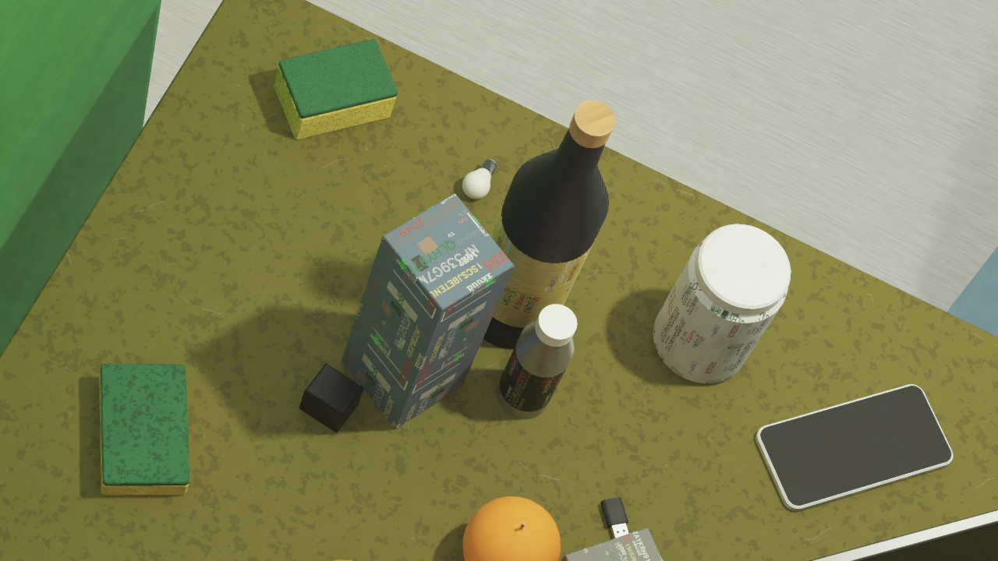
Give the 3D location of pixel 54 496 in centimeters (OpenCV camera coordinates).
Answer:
(-33.7, 16.4, 192.5)

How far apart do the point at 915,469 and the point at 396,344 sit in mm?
457

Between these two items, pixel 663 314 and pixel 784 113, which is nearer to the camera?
pixel 663 314

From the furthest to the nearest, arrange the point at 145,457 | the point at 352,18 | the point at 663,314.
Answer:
the point at 352,18, the point at 663,314, the point at 145,457

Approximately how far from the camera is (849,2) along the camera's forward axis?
3360 mm

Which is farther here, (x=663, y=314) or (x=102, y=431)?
(x=663, y=314)

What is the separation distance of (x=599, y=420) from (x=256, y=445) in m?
0.279

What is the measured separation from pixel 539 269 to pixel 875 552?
50.9 cm

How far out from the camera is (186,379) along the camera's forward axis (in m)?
1.991

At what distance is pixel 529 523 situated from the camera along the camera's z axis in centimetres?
191.7

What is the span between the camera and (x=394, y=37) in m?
3.192

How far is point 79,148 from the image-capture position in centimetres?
225.5

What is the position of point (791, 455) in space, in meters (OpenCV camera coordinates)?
(0.237, 0.142, 2.058)

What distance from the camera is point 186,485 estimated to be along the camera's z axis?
1.931m

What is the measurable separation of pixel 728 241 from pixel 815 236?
1.209 m

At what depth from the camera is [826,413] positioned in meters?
2.082

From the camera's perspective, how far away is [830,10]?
3.348m
